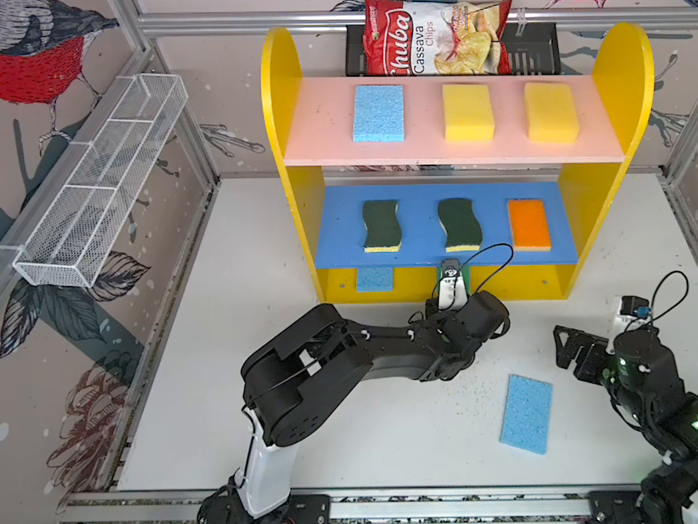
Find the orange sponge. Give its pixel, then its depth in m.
(529, 221), 0.933 m
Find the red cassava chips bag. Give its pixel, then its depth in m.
(402, 38), 0.890 m
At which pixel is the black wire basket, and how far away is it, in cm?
(536, 51), 95.6 cm
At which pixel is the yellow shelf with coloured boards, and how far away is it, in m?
(387, 182), 1.255 m
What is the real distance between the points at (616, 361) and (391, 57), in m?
0.630
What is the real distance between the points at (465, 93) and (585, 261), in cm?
39.7
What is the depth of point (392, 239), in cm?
90.5
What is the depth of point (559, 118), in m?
0.706
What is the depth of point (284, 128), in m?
0.732
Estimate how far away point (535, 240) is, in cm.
90.1
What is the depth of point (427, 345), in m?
0.654
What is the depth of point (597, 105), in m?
0.773
